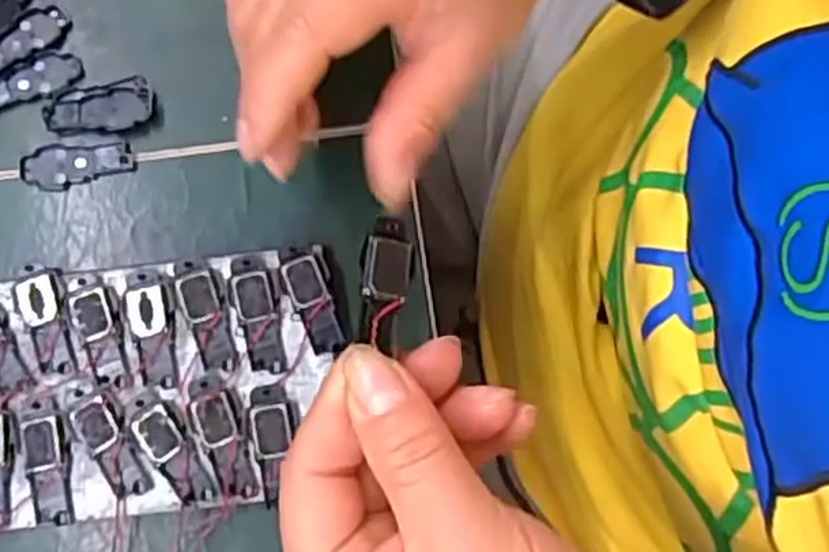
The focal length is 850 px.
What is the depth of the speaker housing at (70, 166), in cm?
30.5
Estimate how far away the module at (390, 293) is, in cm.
23.2
